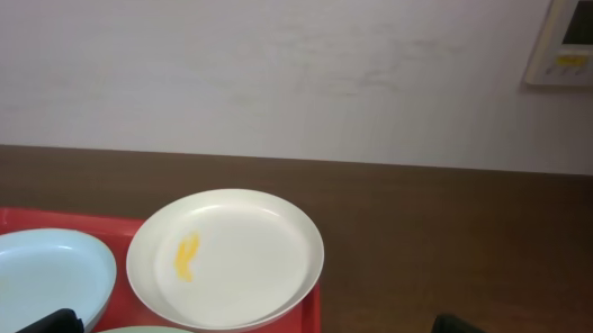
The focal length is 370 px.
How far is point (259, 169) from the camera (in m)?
0.588
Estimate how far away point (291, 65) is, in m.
0.561
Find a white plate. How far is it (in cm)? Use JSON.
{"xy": [225, 286], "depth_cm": 33.8}
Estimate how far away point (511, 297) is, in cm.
34.3
